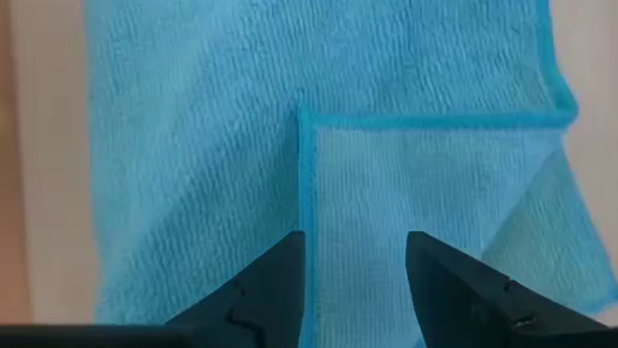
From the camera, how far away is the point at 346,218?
0.139 m

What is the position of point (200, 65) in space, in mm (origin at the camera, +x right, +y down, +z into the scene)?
(-42, -42, 151)

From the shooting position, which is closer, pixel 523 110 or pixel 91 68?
pixel 523 110

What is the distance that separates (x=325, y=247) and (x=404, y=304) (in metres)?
0.034

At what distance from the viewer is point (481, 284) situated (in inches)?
2.78

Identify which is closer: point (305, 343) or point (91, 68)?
point (305, 343)

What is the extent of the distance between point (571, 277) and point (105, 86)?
188 millimetres

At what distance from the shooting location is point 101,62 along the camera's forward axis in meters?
0.157

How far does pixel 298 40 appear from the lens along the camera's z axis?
0.483 ft

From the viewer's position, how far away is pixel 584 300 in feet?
0.428

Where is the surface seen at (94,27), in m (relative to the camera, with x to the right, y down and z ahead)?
(-0.087, -0.059, 0.159)

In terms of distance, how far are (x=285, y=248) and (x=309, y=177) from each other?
0.055 metres

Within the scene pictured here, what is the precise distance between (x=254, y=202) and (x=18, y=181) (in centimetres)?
9.6

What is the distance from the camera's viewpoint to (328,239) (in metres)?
0.139

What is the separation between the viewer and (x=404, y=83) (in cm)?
14.1

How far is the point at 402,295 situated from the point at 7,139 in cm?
16.5

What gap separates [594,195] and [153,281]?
163mm

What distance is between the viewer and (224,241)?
0.145m

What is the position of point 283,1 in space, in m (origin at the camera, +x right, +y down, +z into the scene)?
(-0.010, -0.066, 0.150)

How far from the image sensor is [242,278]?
0.074 metres
